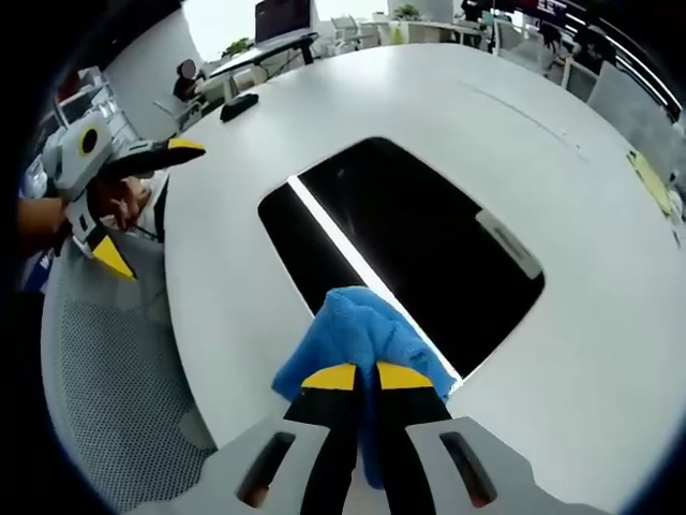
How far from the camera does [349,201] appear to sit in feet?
0.63

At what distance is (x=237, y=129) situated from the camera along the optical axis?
12.81 inches

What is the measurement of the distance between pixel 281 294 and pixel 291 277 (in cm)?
1.6

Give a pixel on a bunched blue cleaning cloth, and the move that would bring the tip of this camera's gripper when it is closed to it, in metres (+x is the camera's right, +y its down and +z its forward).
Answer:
[359,328], offset (-0.010, -0.019, -0.009)

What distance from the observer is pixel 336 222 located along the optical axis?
184 millimetres

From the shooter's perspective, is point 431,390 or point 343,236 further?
point 343,236

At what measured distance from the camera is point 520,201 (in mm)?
174

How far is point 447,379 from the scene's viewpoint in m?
0.11

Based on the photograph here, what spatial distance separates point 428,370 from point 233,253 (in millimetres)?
189

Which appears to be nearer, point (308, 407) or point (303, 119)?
point (308, 407)

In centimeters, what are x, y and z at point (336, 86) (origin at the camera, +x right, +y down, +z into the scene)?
(-4.3, -34.7, 34.6)

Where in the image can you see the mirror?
(428, 241)

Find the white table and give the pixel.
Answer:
(601, 322)

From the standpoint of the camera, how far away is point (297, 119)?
0.959 ft

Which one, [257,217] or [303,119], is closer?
[257,217]

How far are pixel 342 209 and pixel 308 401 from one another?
0.501 ft

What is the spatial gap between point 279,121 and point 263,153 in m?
0.09

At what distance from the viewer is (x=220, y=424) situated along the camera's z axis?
122mm

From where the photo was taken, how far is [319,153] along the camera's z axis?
237 mm

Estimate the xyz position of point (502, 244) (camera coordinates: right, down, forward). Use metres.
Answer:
(0.116, -0.014, 0.155)
